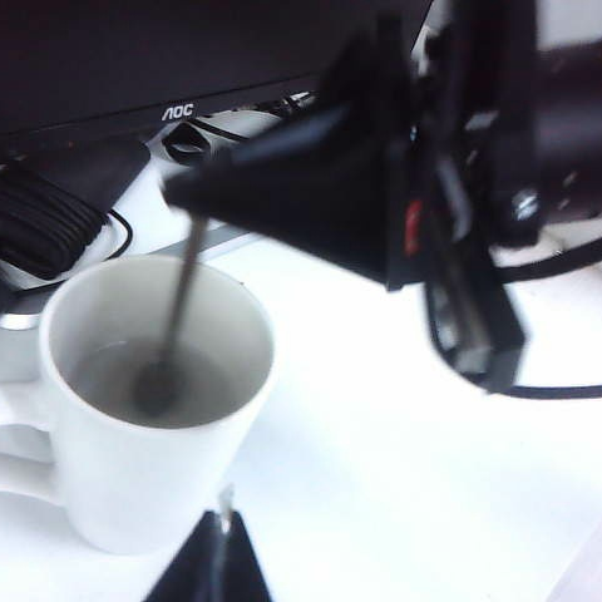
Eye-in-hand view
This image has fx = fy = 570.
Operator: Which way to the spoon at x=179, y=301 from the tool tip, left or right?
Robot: left
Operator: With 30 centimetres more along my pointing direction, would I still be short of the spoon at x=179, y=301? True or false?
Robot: false
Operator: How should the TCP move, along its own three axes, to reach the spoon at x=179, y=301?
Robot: left: 3.3 centimetres; down: 3.2 centimetres; forward: 13.7 centimetres
